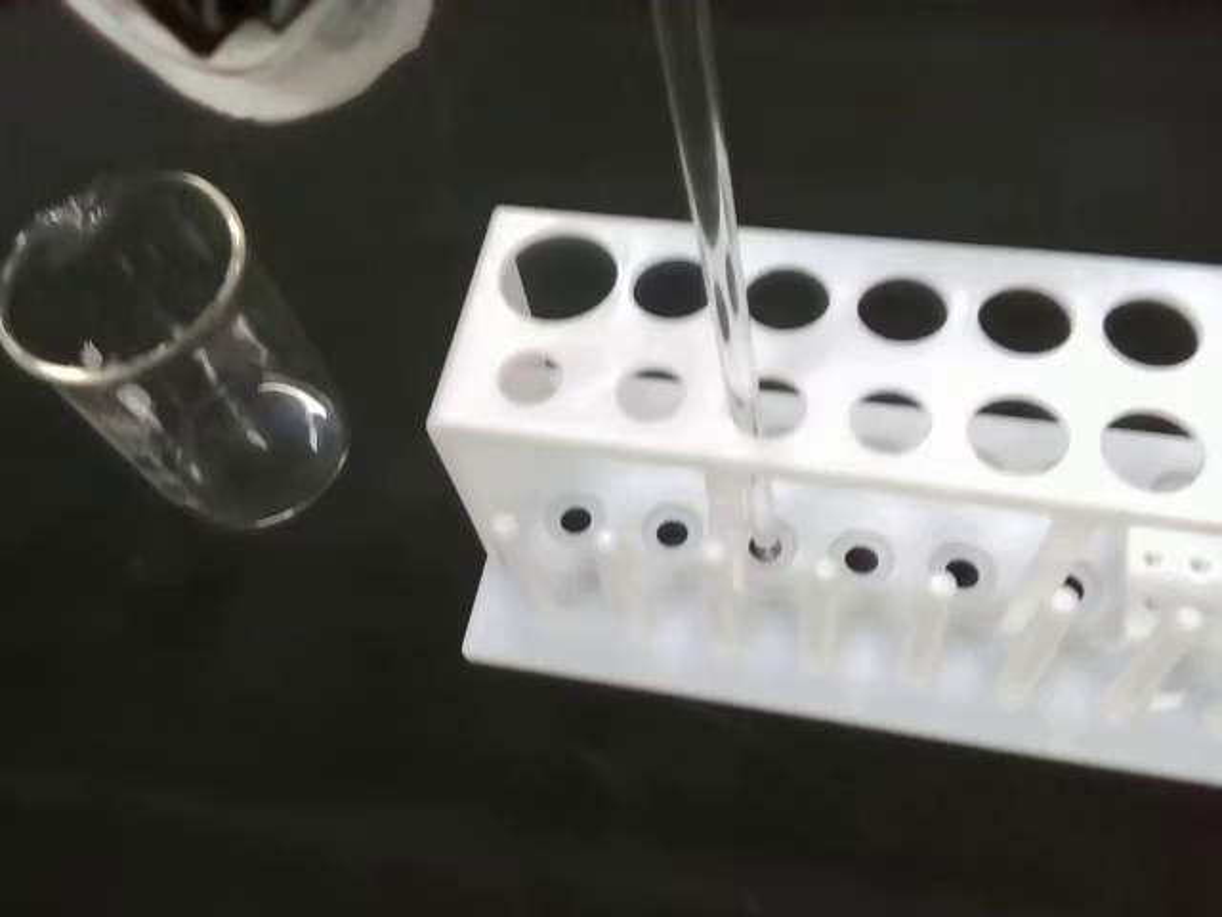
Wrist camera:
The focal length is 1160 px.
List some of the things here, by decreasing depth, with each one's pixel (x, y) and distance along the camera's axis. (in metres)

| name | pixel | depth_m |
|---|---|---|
| glass beaker | [144, 300] | 0.347 |
| white test tube rack | [980, 501] | 0.263 |
| glass tube | [682, 27] | 0.178 |

